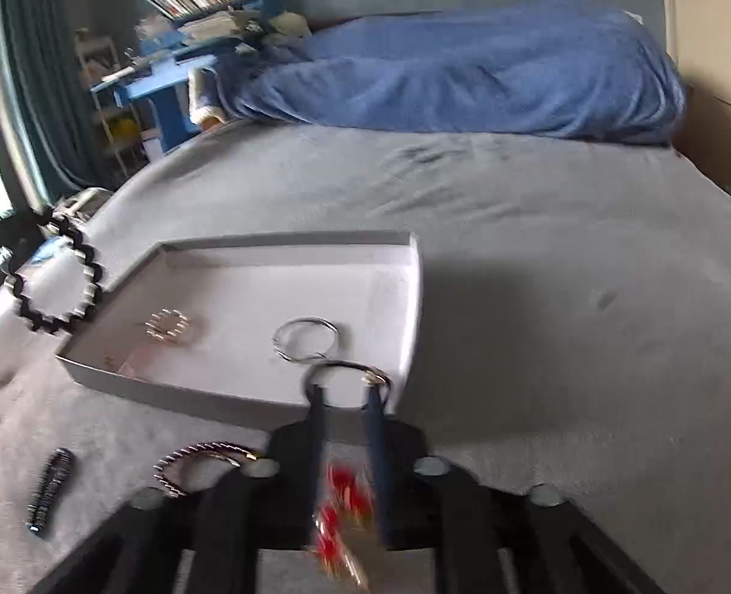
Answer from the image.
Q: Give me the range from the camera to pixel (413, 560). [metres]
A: Approximately 0.150 m.
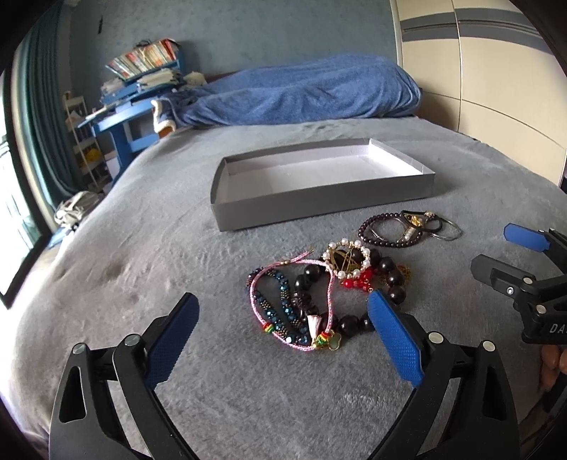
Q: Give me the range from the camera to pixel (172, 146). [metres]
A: Approximately 0.654 m.
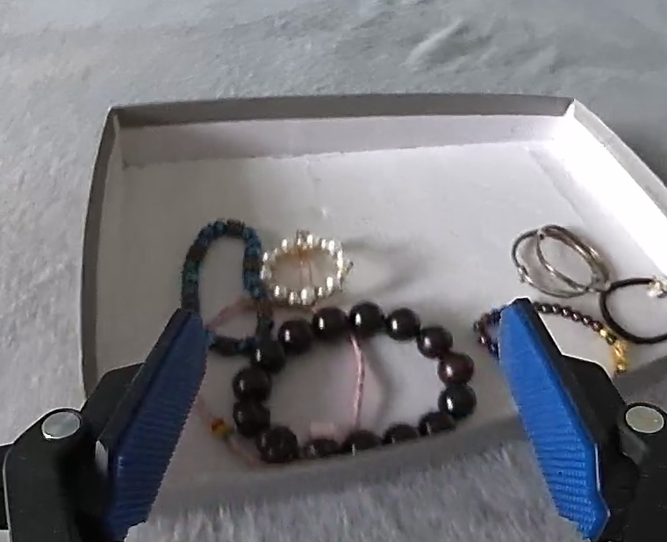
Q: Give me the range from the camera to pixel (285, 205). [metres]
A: Approximately 0.269 m.
